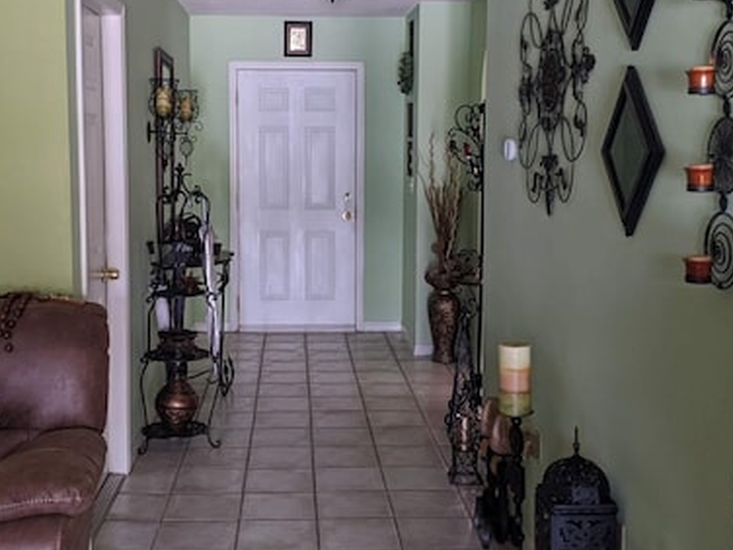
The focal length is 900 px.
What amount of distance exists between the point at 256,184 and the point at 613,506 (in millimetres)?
4794

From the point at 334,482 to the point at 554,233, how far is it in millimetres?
1662

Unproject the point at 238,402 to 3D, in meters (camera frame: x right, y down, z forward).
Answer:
(-0.73, 0.72, 5.16)

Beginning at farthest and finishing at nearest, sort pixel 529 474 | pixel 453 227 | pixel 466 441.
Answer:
1. pixel 453 227
2. pixel 466 441
3. pixel 529 474

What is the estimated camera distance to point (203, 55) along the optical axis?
6558 mm

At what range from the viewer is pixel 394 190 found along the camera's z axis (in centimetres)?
683

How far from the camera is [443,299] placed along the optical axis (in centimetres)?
592

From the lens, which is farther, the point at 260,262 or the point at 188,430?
the point at 260,262

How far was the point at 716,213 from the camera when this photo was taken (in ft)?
5.96

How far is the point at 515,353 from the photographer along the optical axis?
2913mm

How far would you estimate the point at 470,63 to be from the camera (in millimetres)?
5819

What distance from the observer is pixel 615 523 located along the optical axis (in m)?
2.35

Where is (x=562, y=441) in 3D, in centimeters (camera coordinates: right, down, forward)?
(63, 53, 296)

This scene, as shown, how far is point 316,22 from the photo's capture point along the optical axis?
6.54 m

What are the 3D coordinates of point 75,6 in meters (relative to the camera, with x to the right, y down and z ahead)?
(-1.01, -0.92, 3.02)

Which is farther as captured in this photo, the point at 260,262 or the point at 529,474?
the point at 260,262

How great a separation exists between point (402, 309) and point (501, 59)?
355 centimetres

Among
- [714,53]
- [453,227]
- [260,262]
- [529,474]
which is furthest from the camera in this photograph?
[260,262]

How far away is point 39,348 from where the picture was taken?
8.52ft

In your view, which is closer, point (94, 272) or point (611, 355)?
point (611, 355)

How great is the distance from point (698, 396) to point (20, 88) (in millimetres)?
2255

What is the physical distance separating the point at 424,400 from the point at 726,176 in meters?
3.57

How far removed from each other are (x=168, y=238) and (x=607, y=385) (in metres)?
3.00
